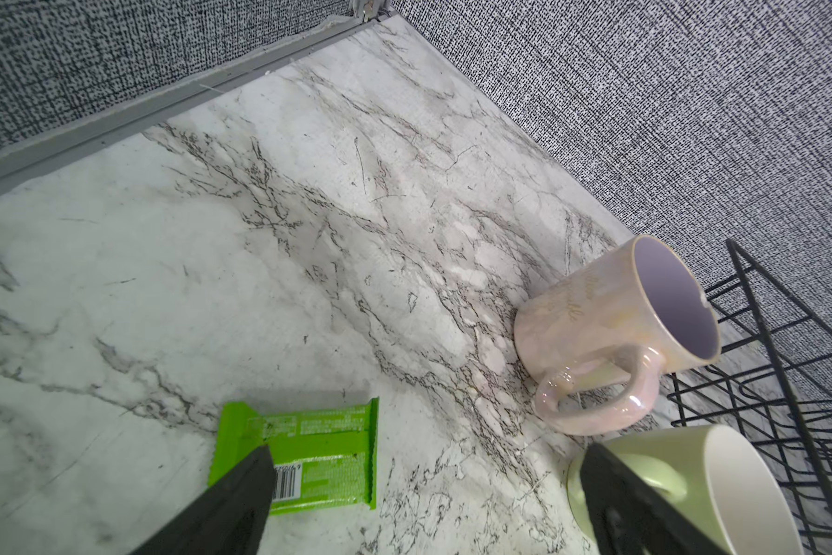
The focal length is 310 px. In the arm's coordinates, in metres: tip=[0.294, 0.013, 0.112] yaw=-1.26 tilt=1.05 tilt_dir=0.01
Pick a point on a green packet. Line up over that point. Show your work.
Green packet: at (321, 444)
Going straight down, the gripper lands at: (341, 470)
Error right in the picture ≈ -0.012 m
Error up in the picture ≈ 0.010 m
Picture right, in the arm's axes = (cos(yaw), sin(yaw)) = (cos(-1.26), sin(-1.26)) = (0.306, -0.952)
Picture up, in the arm's axes = (-sin(yaw), cos(yaw)) = (0.952, 0.306)
Move = error right × picture right + error up × picture up = -0.012 × (0.306, -0.952) + 0.010 × (0.952, 0.306) = (0.006, 0.014) m
Target = tip + move = (0.294, 0.013) + (0.006, 0.014) = (0.300, 0.027) m
Distance to move = √(0.006² + 0.014²) = 0.015 m
Lined up to begin with (within 0.02 m)? 0.015 < 0.02, so yes
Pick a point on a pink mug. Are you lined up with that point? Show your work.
Pink mug: at (621, 323)
Going straight down, the gripper lands at: (341, 470)
Error right in the picture ≈ 0.144 m
Error up in the picture ≈ 0.073 m
Picture right, in the arm's axes = (cos(yaw), sin(yaw)) = (cos(-1.26), sin(-1.26)) = (0.306, -0.952)
Picture up, in the arm's axes = (-sin(yaw), cos(yaw)) = (0.952, 0.306)
Move = error right × picture right + error up × picture up = 0.144 × (0.306, -0.952) + 0.073 × (0.952, 0.306) = (0.114, -0.115) m
Target = tip + move = (0.294, 0.013) + (0.114, -0.115) = (0.408, -0.102) m
Distance to move = √(0.114² + (-0.115)²) = 0.162 m
Lined up (within 0.02 m)? 0.162 ≥ 0.02, so no
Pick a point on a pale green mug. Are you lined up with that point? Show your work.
Pale green mug: at (701, 465)
Going straight down, the gripper lands at: (341, 470)
Error right in the picture ≈ 0.171 m
Error up in the picture ≈ 0.001 m
Picture right, in the arm's axes = (cos(yaw), sin(yaw)) = (cos(-1.26), sin(-1.26)) = (0.306, -0.952)
Picture up, in the arm's axes = (-sin(yaw), cos(yaw)) = (0.952, 0.306)
Move = error right × picture right + error up × picture up = 0.171 × (0.306, -0.952) + 0.001 × (0.952, 0.306) = (0.053, -0.162) m
Target = tip + move = (0.294, 0.013) + (0.053, -0.162) = (0.347, -0.149) m
Distance to move = √(0.053² + (-0.162)²) = 0.170 m
Lined up (within 0.02 m)? 0.170 ≥ 0.02, so no
